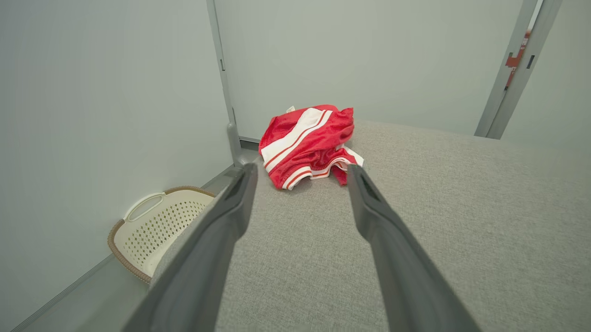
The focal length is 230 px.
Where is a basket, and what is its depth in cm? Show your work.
Pixel: (155, 226)
Edges: (123, 264), (184, 186)
Size in pixels = √((184 − 123)² + (264 − 186)²) = 99 px
True size ≈ 24.6 cm
Depth = focal length × true size ÷ size in pixels = 230 × 24.6 ÷ 99 = 57.2 cm
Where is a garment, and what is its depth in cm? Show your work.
Pixel: (309, 145)
Edges: (262, 158), (344, 143)
Size in pixels = √((344 − 262)² + (158 − 143)²) = 83 px
True size ≈ 12.9 cm
Depth = focal length × true size ÷ size in pixels = 230 × 12.9 ÷ 83 = 35.7 cm
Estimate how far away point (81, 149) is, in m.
0.460
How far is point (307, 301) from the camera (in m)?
0.205
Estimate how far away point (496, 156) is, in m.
0.370
